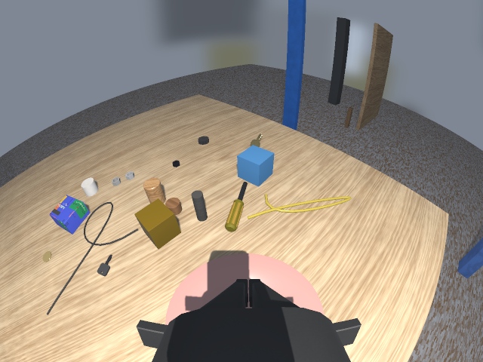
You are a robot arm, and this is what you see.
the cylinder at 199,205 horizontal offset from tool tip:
Left 3in.
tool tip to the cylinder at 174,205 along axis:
9in.
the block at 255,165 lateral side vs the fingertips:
Right.
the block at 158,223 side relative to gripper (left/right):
Left.
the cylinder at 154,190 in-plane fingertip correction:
Left 6in and up 1in.
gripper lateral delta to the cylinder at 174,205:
Left 5in.
